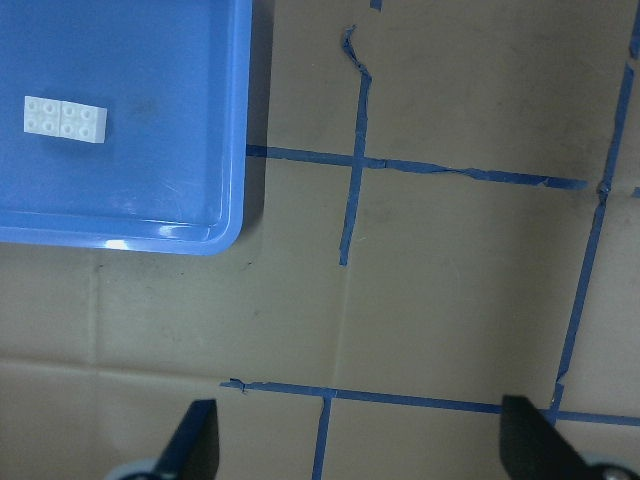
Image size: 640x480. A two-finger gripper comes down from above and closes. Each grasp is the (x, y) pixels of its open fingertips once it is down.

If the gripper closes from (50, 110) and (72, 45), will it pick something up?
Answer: No

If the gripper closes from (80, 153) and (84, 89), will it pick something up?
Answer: Yes

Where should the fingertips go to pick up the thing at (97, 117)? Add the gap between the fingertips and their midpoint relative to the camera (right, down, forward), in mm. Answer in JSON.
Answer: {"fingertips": [[67, 149], [71, 90]], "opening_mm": 54, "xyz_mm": [-234, -111, 429]}

